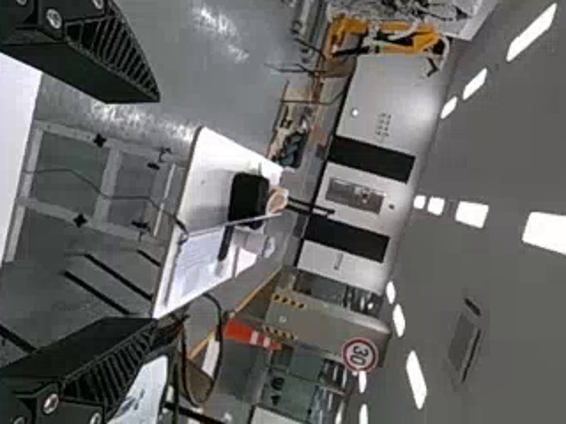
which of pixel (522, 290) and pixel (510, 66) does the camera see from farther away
Pixel (510, 66)
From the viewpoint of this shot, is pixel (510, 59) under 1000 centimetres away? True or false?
True
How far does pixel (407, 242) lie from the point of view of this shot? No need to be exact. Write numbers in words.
Eight hundred seventy-six centimetres
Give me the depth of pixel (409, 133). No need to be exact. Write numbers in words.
Nine hundred thirty centimetres
